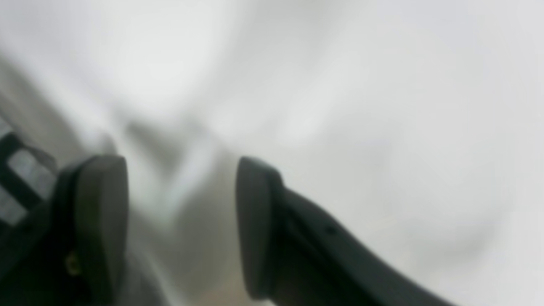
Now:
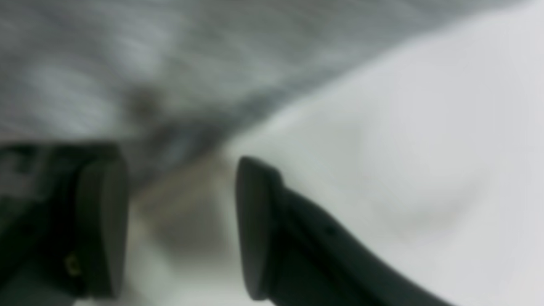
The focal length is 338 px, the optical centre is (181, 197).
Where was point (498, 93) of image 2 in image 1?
[59, 103]
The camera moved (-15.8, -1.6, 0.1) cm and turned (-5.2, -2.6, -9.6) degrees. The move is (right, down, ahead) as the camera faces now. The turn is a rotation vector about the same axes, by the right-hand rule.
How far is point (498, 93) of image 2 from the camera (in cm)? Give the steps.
In image 1: (59, 103)
Lens distortion: too large to triangulate
Estimated depth ≈ 13.0 cm
